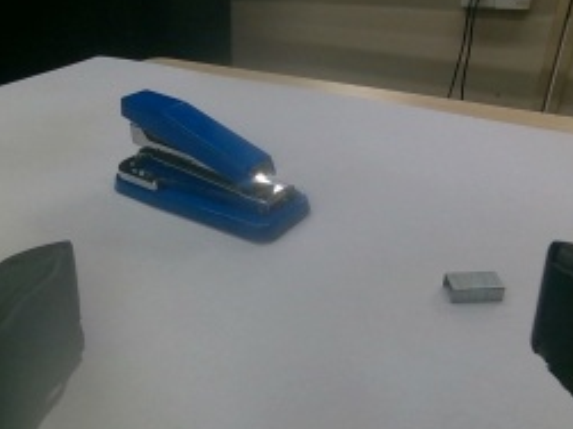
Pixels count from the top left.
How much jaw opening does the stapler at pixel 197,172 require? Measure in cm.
5.7
